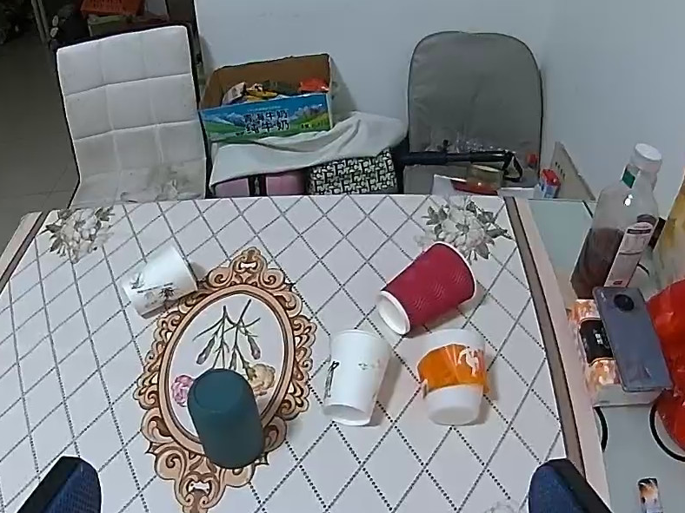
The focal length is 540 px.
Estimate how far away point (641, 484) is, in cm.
49.9
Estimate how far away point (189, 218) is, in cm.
84.6
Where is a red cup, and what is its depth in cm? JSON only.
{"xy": [439, 279], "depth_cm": 63.9}
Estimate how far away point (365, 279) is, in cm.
73.7
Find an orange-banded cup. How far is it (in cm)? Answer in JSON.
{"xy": [454, 353], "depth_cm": 55.4}
